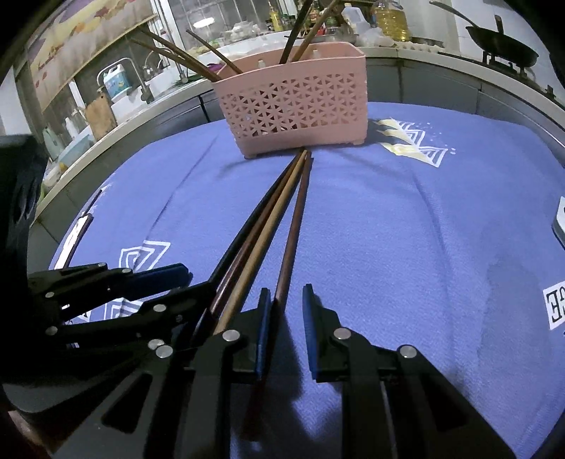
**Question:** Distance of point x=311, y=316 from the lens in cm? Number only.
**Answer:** 9.3

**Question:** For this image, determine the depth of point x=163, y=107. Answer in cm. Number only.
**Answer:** 52.2

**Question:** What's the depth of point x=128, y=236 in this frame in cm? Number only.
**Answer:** 21.7

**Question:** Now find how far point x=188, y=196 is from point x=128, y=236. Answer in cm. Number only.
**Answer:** 9.4

